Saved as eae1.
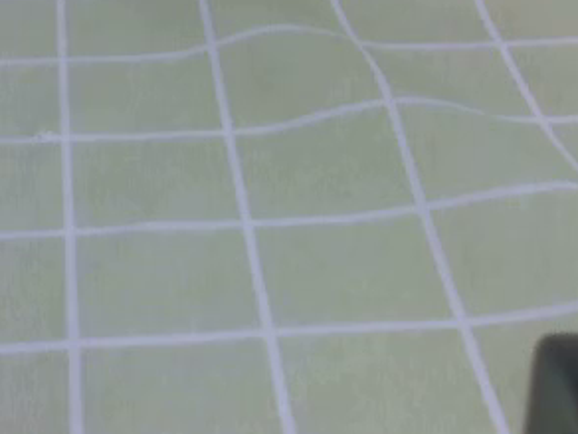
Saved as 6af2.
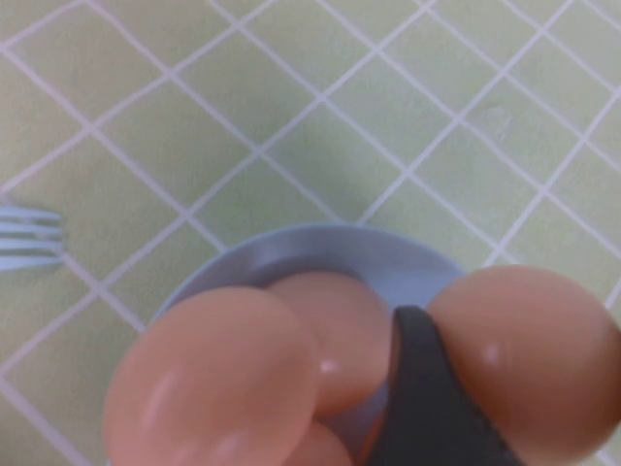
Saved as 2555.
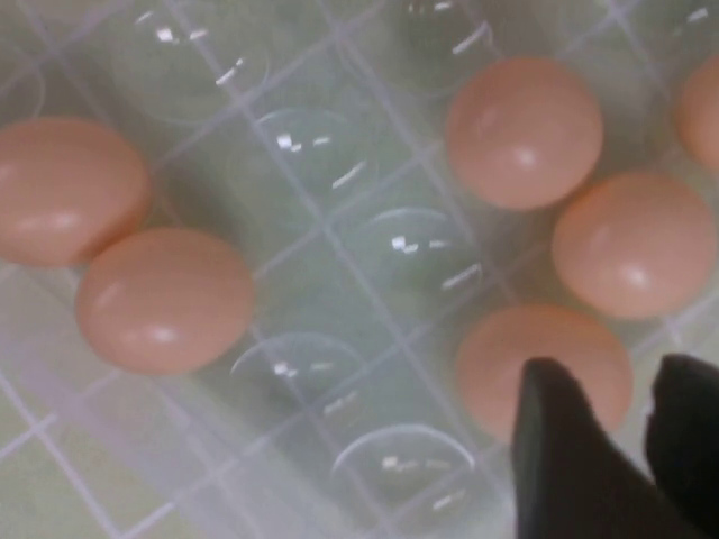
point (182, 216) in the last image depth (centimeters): 23.8
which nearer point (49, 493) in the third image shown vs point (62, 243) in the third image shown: point (62, 243) in the third image shown
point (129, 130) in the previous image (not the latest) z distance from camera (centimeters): 23.5
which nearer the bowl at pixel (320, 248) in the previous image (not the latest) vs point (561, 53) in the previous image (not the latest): bowl at pixel (320, 248) in the previous image (not the latest)
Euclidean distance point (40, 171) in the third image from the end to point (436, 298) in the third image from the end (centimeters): 11.4
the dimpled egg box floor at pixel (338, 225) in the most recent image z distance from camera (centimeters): 23.8
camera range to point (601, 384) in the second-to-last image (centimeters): 10.7
